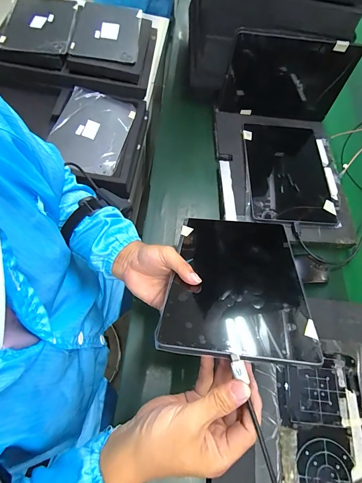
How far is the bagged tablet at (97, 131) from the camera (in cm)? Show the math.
Edge pixels: (113, 98), (85, 172)
Actual size: about 19.8 cm
Size in pixels = sqrt((113 - 85)^2 + (172 - 98)^2) = 79 px
Focal length: about 280 px
Distance = focal length * actual size / size in pixels = 280 * 19.8 / 79 = 70.2 cm
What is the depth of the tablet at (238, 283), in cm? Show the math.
Edge pixels: (154, 338), (319, 339)
Actual size: about 22.2 cm
Size in pixels = sqrt((319 - 154)^2 + (339 - 338)^2) = 165 px
Distance = focal length * actual size / size in pixels = 280 * 22.2 / 165 = 37.7 cm
